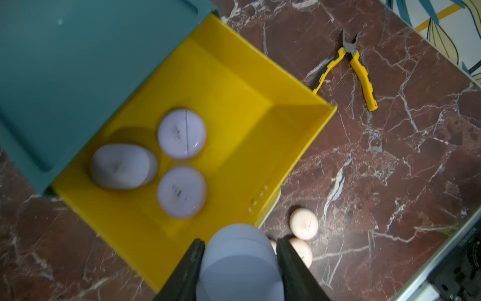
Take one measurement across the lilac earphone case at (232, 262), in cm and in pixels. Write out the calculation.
True size ≈ 3.5 cm
Edge pixels: (201, 262), (278, 262)
Apparent size = 278 - 201 = 77 px
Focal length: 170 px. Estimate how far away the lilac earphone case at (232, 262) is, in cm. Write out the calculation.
Depth = focal length * true size / apparent size = 170 * 3.5 / 77 = 7.7 cm
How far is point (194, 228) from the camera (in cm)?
17.8
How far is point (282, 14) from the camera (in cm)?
39.6
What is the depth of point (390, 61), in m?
0.37
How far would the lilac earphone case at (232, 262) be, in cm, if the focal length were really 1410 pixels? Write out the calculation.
Depth = focal length * true size / apparent size = 1410 * 3.5 / 77 = 64.1 cm
